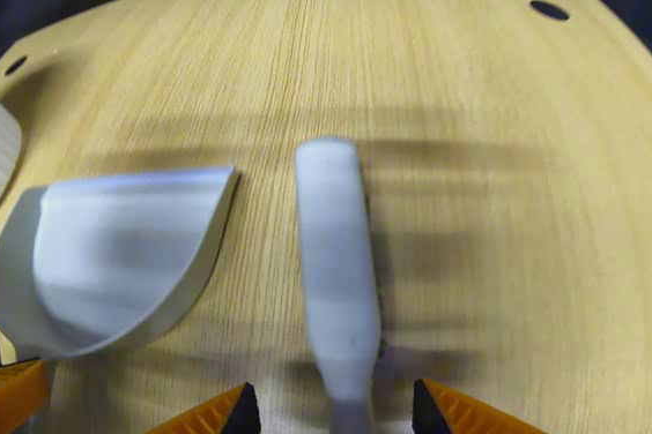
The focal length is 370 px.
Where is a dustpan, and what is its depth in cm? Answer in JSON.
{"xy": [113, 256], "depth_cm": 23.1}
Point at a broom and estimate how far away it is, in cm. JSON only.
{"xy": [338, 268], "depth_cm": 18.0}
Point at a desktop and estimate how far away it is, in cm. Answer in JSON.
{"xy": [563, 210], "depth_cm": 21.2}
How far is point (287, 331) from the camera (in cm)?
20.2
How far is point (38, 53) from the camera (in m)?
0.412
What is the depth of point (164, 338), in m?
0.206
